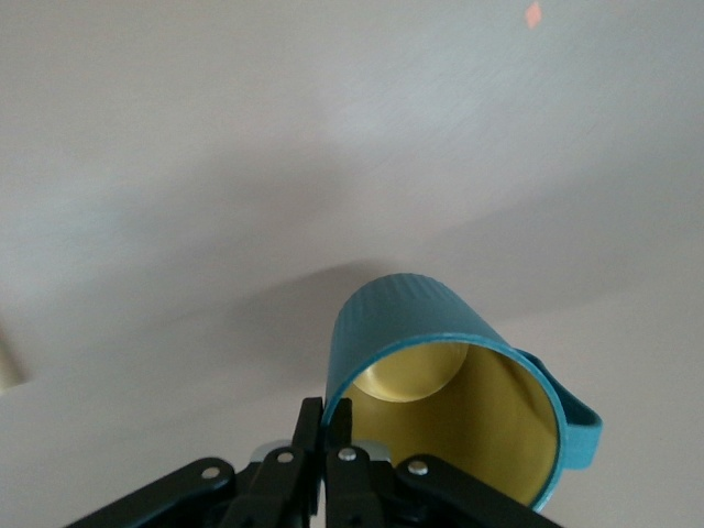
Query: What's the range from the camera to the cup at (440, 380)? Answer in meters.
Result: ~0.234 m.
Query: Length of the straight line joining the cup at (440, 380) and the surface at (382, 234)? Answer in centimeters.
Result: ~10.6 cm.
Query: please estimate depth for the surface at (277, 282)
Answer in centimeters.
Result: ~30.0 cm.
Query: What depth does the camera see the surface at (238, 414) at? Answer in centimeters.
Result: ~33.0 cm.
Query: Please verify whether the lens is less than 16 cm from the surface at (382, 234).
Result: No.
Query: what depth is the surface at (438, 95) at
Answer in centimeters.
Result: ~26.6 cm.
